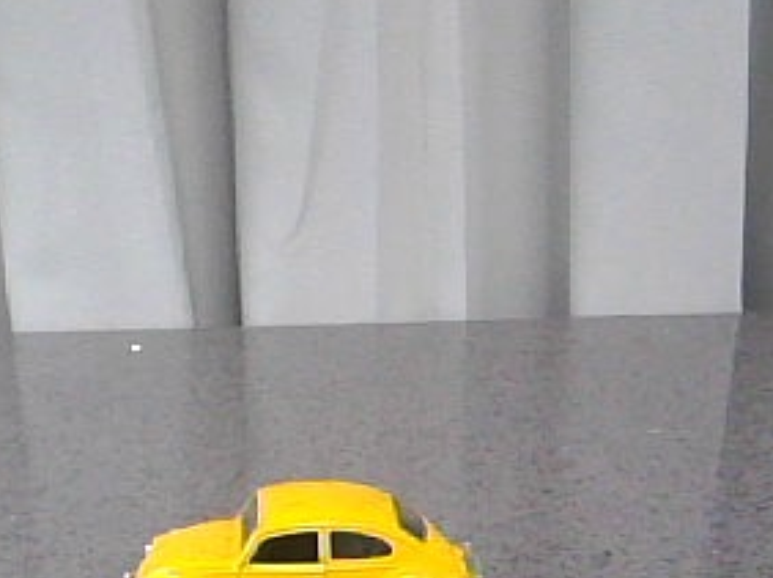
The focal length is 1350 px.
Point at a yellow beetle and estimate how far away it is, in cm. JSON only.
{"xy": [313, 551], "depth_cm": 40.7}
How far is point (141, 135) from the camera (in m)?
0.72
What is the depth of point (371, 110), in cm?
70.7
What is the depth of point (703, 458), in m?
0.55
